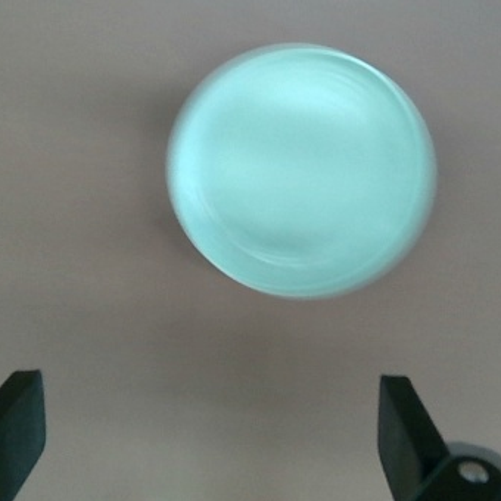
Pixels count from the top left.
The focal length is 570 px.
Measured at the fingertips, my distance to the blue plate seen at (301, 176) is 30.9 centimetres.
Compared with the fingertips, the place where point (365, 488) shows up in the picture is lower.
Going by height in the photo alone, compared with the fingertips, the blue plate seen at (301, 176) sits higher.
